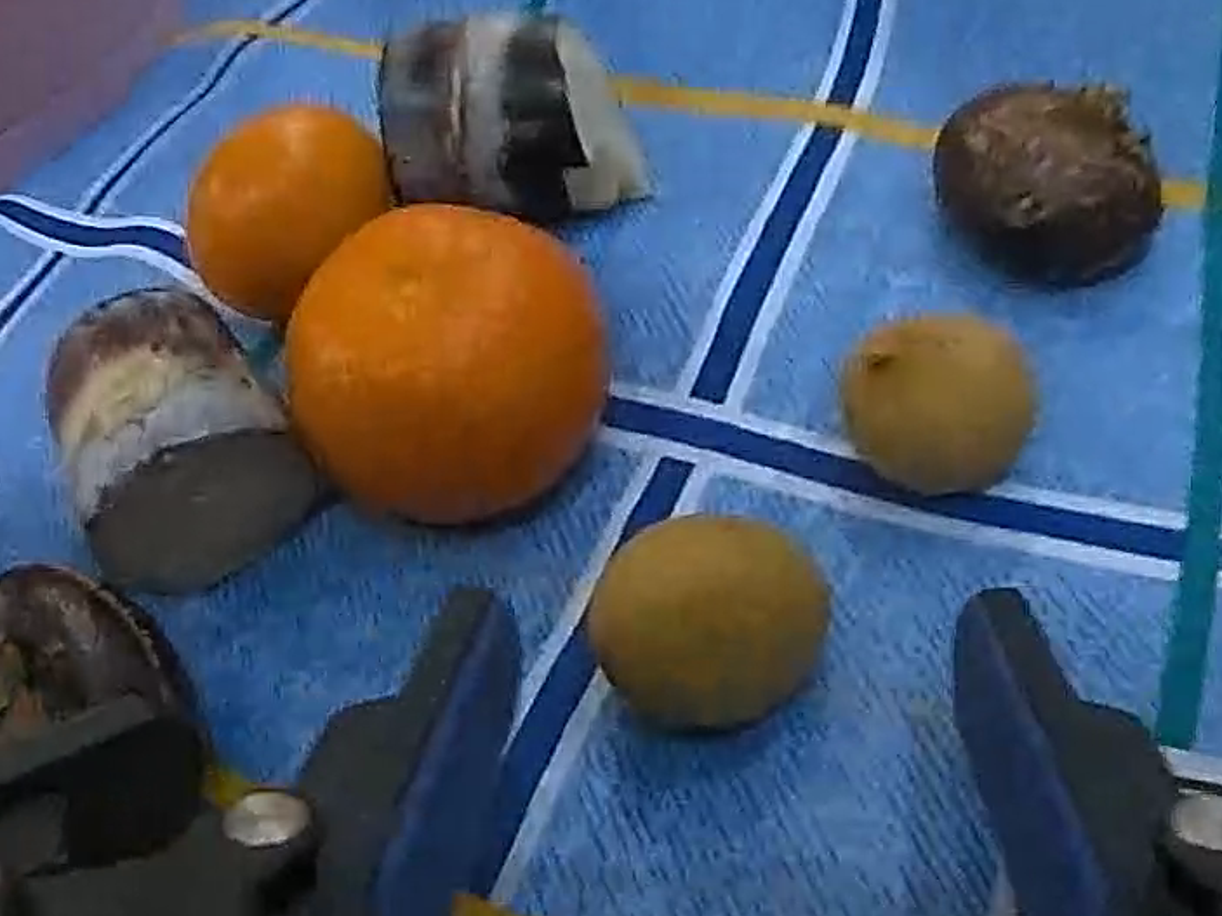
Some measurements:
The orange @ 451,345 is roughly 5 centimeters across.
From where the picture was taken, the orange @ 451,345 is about 14 centimeters away.
